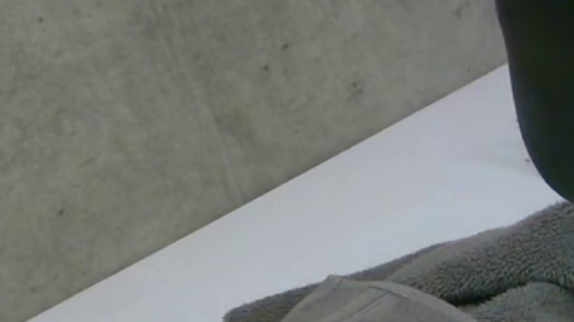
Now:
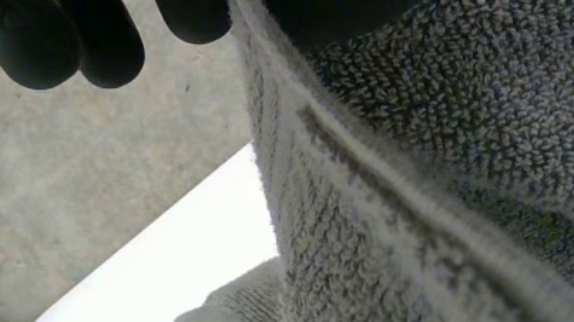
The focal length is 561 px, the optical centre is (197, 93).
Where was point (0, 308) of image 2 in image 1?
out of view
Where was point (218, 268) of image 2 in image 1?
out of view
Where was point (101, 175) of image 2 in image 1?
out of view
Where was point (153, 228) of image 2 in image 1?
out of view
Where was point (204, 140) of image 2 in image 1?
[64, 267]
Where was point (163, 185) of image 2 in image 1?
[10, 305]
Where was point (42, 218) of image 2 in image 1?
out of view
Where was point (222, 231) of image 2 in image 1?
out of view
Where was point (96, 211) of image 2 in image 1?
out of view
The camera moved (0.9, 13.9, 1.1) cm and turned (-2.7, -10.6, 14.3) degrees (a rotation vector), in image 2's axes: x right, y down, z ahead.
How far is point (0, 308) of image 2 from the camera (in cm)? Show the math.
Same point in image 1: out of view, so can't triangulate
Depth ~ 67.4 cm
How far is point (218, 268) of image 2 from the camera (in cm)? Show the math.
Same point in image 1: out of view, so can't triangulate
Depth ~ 44.9 cm
